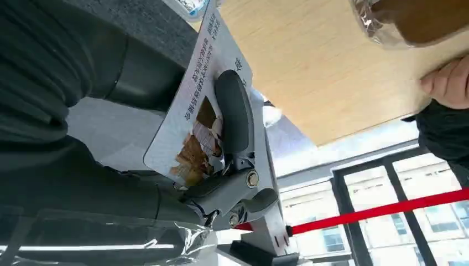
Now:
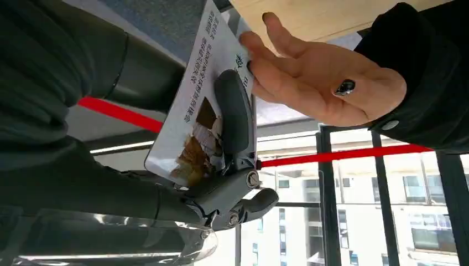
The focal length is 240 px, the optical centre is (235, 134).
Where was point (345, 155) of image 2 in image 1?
[381, 210]
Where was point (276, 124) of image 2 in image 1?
[287, 174]
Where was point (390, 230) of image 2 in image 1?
out of view
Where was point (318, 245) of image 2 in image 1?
out of view
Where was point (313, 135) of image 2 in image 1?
[327, 181]
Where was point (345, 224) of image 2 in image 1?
out of view
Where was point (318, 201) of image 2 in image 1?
[347, 251]
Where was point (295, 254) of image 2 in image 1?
out of view
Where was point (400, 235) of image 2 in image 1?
out of view
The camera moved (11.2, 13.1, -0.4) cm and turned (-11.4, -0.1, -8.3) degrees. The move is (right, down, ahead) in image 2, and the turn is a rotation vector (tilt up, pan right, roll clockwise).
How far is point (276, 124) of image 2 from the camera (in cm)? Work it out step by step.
In image 1: (287, 174)
Lens distortion: small
Corrected for the turn = (287, 174) rotated by (11.4, 0.1, 8.3) degrees = (284, 133)
Parallax in y = 133 - 124 = 9 px, too small to triangulate
Depth: about 347.3 cm
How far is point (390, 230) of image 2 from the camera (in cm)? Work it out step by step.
In image 1: out of view, so can't triangulate
Depth: about 264.0 cm
